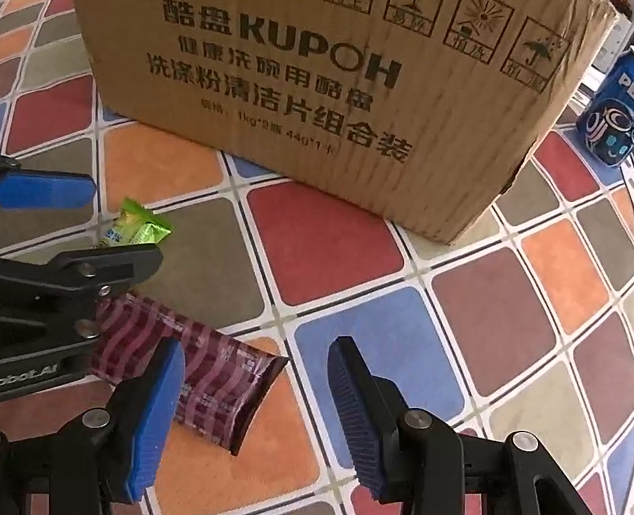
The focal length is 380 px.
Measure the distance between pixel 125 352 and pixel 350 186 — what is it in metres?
0.131

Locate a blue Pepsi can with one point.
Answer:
(622, 114)

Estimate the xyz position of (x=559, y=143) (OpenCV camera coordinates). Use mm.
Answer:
(222, -97, 282)

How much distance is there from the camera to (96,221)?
6.90 inches

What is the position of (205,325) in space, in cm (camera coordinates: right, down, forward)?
(-4.7, 2.9, 15.5)

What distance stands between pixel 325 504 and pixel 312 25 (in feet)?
0.608

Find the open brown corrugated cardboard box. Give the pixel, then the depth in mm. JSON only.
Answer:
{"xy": [331, 46], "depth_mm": 125}

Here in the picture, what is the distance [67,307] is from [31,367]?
0.089ft

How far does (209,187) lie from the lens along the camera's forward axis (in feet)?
0.643

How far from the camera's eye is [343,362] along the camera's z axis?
0.342ft

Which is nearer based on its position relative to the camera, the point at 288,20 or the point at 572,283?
the point at 288,20

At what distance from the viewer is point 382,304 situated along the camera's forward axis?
0.181m

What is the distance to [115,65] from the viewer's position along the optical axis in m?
0.168

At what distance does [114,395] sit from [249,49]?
0.444 feet

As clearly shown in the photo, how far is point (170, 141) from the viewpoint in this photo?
0.207 meters

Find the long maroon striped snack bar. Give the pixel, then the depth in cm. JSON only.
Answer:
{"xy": [210, 374], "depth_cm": 14.3}

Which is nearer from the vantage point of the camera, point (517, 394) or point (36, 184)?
point (36, 184)

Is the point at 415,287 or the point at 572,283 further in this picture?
the point at 572,283

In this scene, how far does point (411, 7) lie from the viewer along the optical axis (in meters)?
0.101

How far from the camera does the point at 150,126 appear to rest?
0.210 meters
